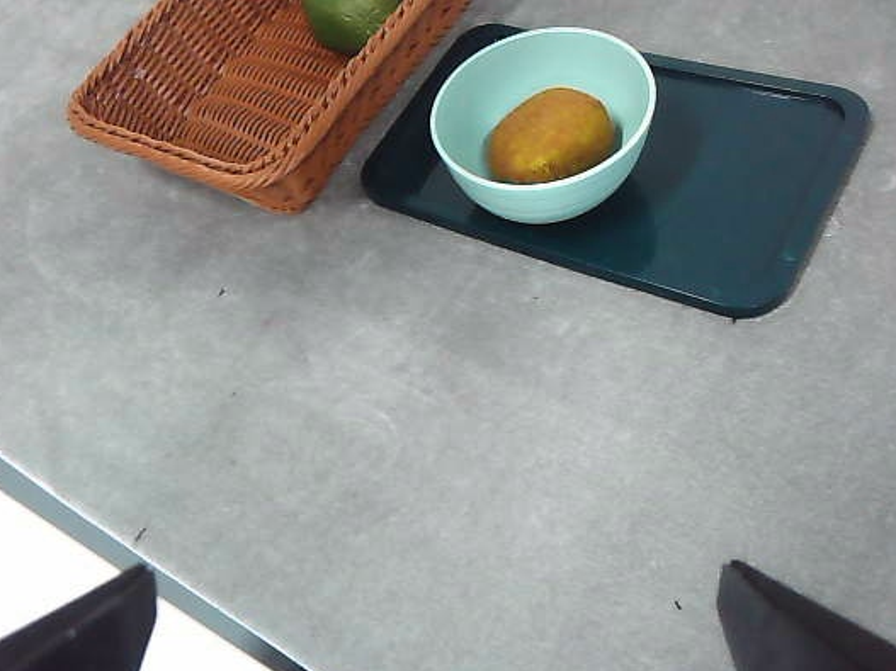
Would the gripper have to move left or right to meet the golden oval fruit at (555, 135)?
Should be right.
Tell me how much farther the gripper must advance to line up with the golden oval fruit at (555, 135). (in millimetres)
Around 329 millimetres forward.
